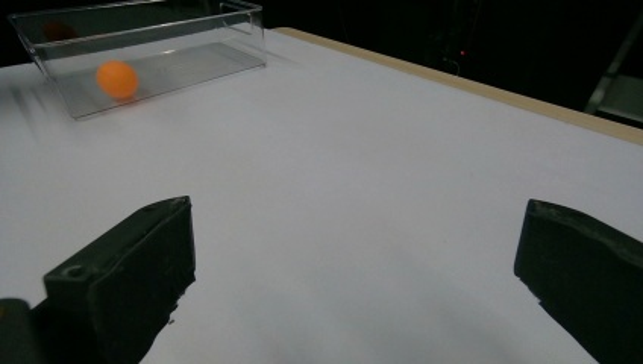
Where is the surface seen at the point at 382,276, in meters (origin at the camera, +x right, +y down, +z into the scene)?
(0.038, 0.056, 0.197)

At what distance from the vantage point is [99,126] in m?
0.338

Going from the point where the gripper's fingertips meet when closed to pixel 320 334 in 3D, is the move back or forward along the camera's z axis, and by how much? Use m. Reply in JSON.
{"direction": "forward", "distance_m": 0.057}

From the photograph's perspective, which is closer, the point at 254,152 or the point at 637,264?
the point at 637,264

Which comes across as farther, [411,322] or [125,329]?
[411,322]

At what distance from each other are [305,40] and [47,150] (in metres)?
0.422

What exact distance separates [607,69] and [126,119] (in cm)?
161.9

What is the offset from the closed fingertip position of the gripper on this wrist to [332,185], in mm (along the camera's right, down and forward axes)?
(1, -6, 151)

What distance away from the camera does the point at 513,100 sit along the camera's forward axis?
398mm

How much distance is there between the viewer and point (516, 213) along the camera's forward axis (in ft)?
0.785

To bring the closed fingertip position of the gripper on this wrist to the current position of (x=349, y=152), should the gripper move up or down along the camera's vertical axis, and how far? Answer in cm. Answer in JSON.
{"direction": "up", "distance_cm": 3.6}

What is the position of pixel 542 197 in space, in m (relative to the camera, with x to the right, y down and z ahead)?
(0.171, 0.011, 0.252)

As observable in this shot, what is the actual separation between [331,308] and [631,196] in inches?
9.95

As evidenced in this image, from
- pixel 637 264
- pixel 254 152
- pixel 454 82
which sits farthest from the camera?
pixel 454 82

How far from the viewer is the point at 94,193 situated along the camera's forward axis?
25.7cm

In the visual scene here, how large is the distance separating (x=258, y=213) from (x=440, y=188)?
5.63 inches

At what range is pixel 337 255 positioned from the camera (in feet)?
0.685

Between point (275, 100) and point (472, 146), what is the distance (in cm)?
21.9

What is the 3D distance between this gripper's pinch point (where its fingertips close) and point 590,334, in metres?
0.069

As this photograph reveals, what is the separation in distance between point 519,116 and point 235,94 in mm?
323

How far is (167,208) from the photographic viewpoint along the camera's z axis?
81 millimetres

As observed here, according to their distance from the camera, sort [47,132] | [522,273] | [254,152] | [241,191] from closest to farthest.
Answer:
1. [522,273]
2. [241,191]
3. [254,152]
4. [47,132]

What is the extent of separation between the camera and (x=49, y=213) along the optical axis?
239 millimetres

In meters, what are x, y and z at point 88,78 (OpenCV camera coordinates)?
(-0.240, -0.109, 0.339)

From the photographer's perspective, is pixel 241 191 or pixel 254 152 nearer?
pixel 241 191

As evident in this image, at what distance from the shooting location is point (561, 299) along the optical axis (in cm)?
7.8

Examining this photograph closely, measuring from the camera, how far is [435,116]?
0.356 m
